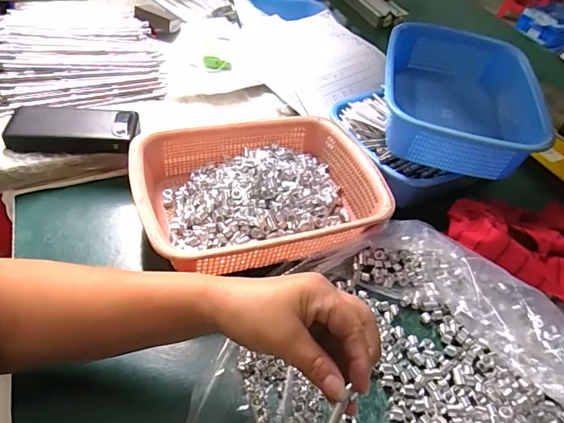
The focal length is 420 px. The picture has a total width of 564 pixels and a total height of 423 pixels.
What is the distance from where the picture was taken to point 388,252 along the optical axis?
52.9 centimetres

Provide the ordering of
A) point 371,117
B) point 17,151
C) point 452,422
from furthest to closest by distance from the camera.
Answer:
point 371,117 → point 17,151 → point 452,422

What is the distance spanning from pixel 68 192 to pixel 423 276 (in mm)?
459

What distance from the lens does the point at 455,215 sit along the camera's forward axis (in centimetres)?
52.0

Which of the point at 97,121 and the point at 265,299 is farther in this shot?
the point at 97,121

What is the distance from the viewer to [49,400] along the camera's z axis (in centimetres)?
37.0

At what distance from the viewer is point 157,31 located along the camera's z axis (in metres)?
0.831

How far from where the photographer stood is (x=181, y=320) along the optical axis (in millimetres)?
317

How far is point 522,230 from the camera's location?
1.649 ft

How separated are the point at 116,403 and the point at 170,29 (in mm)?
709

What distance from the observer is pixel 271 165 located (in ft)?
1.825

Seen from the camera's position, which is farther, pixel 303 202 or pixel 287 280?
pixel 303 202

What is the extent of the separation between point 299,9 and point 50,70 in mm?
566

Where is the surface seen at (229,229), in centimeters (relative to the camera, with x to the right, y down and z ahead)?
(-6.3, 2.1, 50.0)

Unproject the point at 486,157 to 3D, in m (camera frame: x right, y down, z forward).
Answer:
(0.247, -0.065, 0.505)

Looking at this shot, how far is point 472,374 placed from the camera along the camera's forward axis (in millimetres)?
431

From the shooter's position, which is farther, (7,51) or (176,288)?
(7,51)

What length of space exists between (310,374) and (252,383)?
0.119 m

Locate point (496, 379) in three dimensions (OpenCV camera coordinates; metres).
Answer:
(0.219, 0.171, 0.428)

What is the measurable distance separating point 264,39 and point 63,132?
46.2 cm

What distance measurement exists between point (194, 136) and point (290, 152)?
0.469 ft

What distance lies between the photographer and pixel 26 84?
595 mm

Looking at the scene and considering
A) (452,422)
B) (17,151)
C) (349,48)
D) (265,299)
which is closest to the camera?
(265,299)
